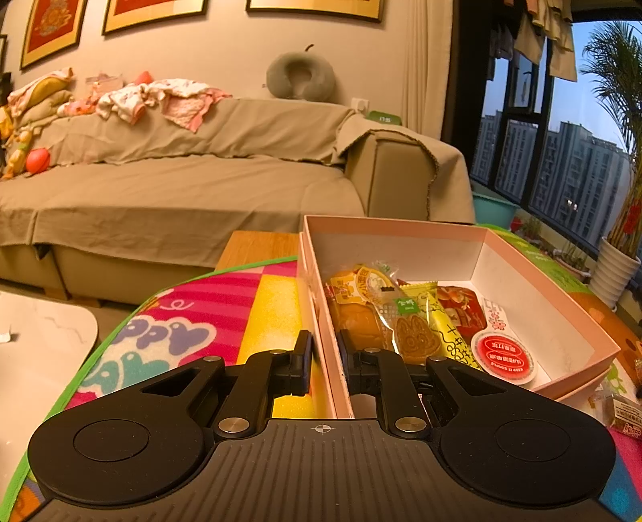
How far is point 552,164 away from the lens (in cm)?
201.6

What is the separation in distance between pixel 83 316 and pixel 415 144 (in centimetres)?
78.9

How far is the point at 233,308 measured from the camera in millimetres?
232

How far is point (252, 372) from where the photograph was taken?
8.1cm

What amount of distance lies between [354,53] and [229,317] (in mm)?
1519

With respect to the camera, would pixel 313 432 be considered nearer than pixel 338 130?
Yes

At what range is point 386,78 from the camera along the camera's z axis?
51.85 inches

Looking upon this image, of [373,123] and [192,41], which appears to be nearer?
[373,123]

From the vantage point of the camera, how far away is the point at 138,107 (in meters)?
1.035

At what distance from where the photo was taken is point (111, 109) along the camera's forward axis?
1050 millimetres

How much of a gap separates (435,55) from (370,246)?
106.8 centimetres

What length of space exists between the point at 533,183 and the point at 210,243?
2891 mm

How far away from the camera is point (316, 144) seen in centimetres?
123.8

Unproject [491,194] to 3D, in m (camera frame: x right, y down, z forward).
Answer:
(1.891, -0.753, 2.917)

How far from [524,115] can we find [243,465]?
331.3 cm

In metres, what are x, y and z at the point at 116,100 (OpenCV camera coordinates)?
(-0.977, -0.767, 1.013)

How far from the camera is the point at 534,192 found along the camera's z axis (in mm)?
2311

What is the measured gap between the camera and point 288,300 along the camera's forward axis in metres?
0.256

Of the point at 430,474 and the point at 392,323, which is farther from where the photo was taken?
the point at 392,323

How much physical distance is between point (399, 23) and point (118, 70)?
5.173 feet

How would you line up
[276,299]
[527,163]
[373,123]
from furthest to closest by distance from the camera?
1. [527,163]
2. [373,123]
3. [276,299]

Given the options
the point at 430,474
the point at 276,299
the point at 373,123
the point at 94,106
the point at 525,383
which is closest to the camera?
the point at 430,474

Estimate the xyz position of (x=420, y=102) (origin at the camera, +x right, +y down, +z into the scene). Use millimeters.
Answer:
(392, -635, 1027)
